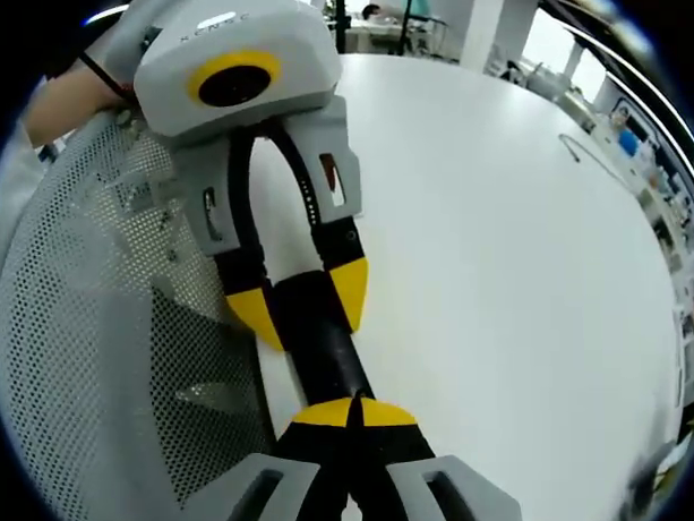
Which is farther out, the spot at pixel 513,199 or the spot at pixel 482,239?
The spot at pixel 513,199

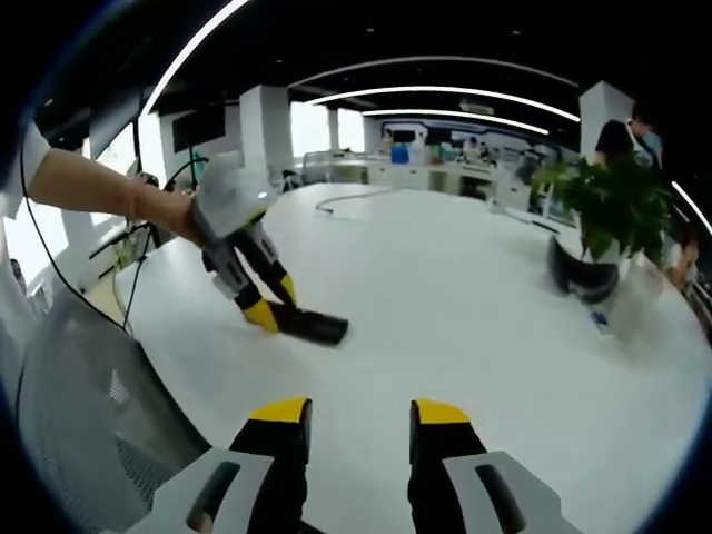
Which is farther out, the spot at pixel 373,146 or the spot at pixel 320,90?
The spot at pixel 373,146

